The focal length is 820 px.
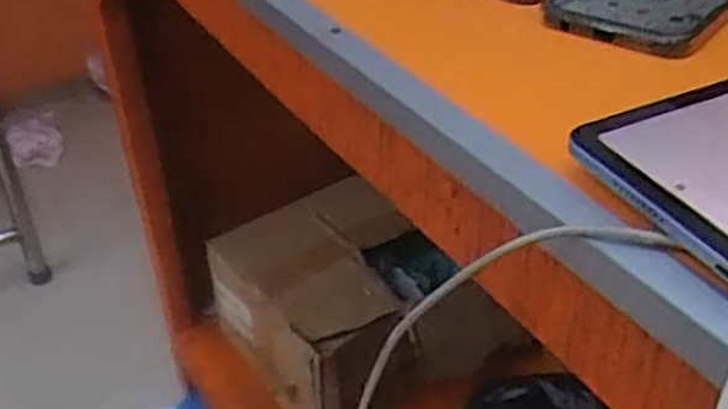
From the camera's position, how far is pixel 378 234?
107.1cm

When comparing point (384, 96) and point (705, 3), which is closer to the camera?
point (384, 96)

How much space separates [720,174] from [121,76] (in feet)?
2.710

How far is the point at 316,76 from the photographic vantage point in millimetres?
421

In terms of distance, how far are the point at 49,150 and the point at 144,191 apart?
2.185ft

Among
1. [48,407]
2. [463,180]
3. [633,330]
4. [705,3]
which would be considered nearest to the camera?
[633,330]

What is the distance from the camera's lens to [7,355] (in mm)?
1308

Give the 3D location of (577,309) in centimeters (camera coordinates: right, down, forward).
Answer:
(7.8, 3.8, 30.3)

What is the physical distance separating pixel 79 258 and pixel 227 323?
538mm

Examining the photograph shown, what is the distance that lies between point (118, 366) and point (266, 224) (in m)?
0.405

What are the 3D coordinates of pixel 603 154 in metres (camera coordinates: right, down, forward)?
(0.085, -0.018, 0.292)

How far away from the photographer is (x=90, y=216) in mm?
1574

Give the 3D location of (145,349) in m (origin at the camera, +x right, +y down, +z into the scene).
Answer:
(-0.350, 0.232, 1.333)

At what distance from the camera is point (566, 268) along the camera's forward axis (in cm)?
29.6

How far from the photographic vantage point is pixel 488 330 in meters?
0.893

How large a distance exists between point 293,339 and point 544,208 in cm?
72.6

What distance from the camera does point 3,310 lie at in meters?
1.358

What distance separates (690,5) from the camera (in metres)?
0.418

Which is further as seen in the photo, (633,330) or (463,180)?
(463,180)

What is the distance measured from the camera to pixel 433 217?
37.7cm

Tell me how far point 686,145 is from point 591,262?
0.056m

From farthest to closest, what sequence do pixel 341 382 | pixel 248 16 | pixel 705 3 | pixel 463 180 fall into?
pixel 341 382, pixel 248 16, pixel 705 3, pixel 463 180

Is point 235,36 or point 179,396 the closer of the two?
point 235,36
